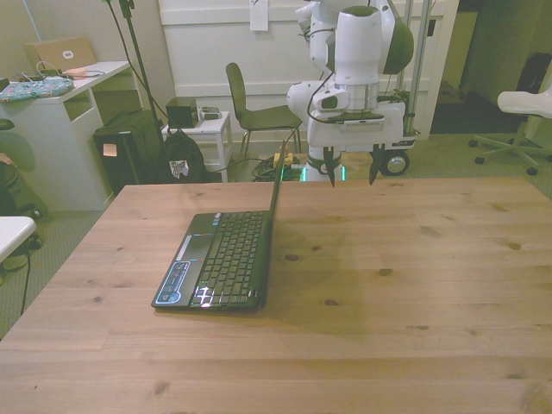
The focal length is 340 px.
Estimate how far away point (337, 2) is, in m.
0.799
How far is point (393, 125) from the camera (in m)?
0.689
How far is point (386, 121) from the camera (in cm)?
68.7
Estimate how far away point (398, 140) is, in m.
0.703
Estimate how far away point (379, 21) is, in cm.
59.7
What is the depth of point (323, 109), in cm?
66.1
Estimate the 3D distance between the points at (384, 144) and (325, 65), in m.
0.205
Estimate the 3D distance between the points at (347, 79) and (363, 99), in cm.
4.8
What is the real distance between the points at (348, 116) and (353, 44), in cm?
13.0
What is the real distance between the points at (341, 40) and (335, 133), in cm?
17.2
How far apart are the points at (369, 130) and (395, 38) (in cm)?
18.4
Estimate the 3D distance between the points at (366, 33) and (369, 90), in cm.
9.7
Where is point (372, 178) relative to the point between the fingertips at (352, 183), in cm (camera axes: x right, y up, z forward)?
4.0, 0.8, -1.7
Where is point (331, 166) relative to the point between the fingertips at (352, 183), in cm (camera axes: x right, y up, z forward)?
-5.2, 3.4, -3.0
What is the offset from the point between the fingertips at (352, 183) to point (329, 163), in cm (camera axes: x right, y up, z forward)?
-5.8, 4.1, -3.3
